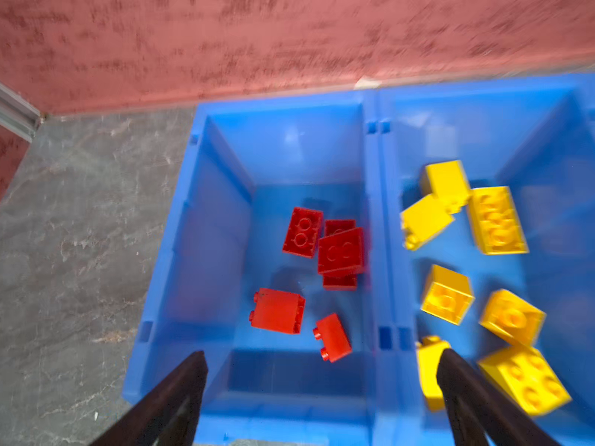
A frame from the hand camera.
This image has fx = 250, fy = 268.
If you walked around to the far side and faced the camera, would the yellow brick at (449,298) be on your right or left relative to the red lego at (278,312)?
=> Left.
Quick one: tapping the yellow brick at (449,298) to move it farther from the red lego at (278,312). left or right side, as seen in the image?
=> Left.
